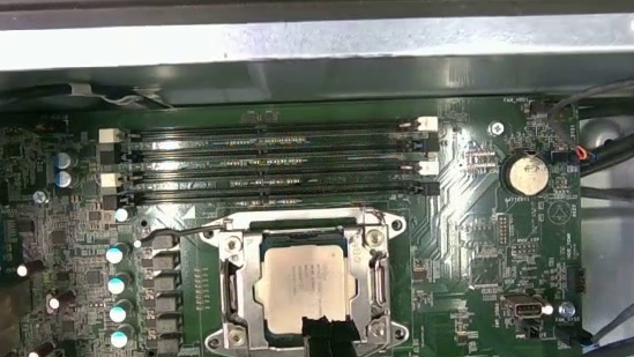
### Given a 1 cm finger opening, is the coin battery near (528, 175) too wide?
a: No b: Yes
b

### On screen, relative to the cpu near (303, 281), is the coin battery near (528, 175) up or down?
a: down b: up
b

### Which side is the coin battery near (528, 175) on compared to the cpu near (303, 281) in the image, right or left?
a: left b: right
b

